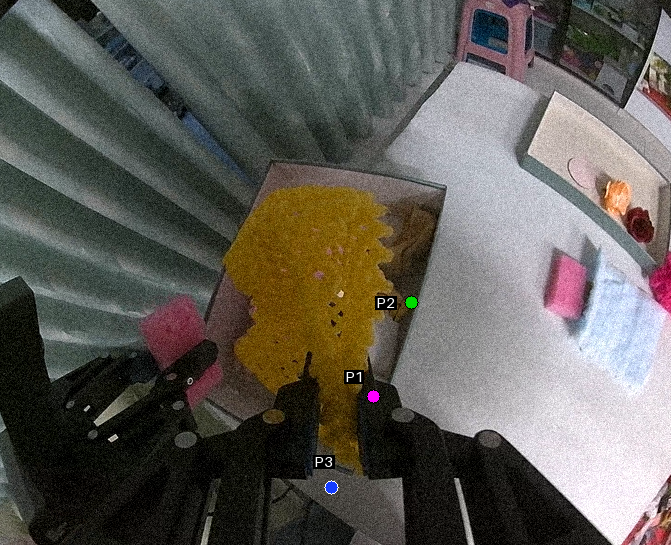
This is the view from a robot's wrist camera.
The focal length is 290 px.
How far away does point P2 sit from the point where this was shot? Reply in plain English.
Around 32 centimetres.
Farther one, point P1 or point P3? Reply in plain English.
The farther one is point P3.
